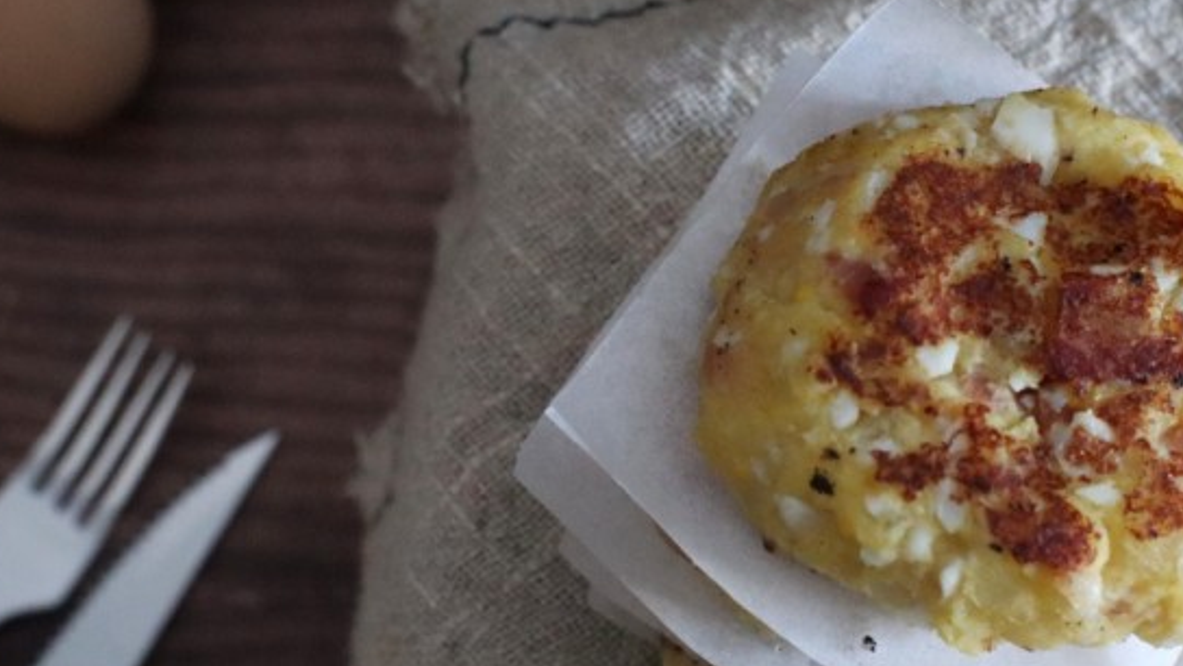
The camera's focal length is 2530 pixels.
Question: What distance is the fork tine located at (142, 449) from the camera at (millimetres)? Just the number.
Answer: 495

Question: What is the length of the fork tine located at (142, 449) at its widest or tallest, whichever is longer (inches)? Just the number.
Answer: 1.4

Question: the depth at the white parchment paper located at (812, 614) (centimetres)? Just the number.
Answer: 36.5

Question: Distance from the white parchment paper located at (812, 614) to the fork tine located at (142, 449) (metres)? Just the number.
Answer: 0.183

